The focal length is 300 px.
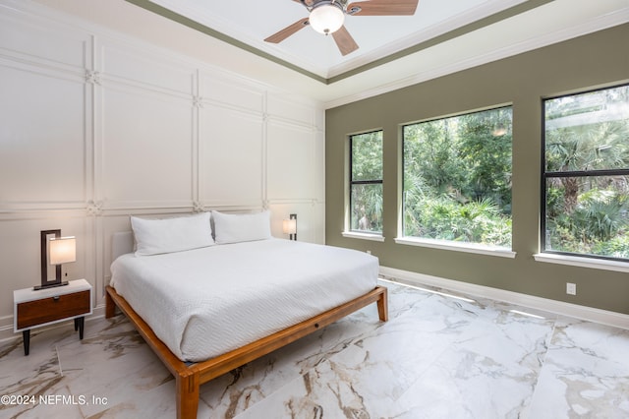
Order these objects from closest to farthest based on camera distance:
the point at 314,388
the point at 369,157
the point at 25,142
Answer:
the point at 314,388 < the point at 25,142 < the point at 369,157

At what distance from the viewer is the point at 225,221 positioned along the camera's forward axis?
3646 mm

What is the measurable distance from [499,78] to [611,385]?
9.88 feet

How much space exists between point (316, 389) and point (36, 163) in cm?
304

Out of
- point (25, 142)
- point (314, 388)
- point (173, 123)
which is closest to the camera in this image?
point (314, 388)

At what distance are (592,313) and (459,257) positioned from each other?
1289mm

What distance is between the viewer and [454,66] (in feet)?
12.1

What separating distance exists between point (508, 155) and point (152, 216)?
4.12 meters

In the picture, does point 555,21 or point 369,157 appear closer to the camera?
point 555,21

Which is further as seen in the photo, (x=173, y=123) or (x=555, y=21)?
(x=173, y=123)

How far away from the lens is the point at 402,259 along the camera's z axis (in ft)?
14.2

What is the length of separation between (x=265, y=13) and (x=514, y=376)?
374 centimetres

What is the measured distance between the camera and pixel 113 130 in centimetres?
308

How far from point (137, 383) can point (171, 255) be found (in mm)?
1230

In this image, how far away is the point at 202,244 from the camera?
332 cm

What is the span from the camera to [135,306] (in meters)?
2.30

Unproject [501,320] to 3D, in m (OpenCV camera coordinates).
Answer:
(1.81, 1.07, 2.90)

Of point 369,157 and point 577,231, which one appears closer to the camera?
point 577,231

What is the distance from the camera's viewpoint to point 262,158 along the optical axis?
443 centimetres

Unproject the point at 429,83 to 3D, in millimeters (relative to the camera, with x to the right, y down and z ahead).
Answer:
(1529, -1673, 3965)

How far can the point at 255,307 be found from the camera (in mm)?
1901

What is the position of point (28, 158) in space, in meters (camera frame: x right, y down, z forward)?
(-2.52, -0.45, 2.64)

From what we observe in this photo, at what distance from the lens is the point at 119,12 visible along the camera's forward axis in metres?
2.71
